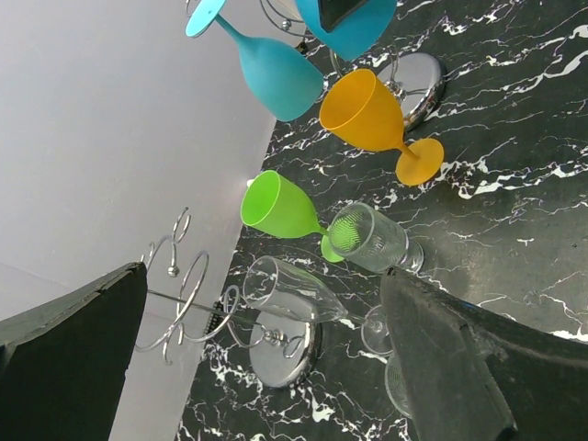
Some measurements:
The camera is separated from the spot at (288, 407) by 58.1 cm.
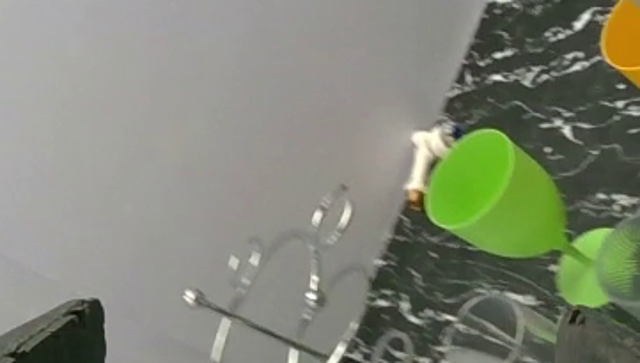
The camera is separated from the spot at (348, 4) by 88.4 cm.
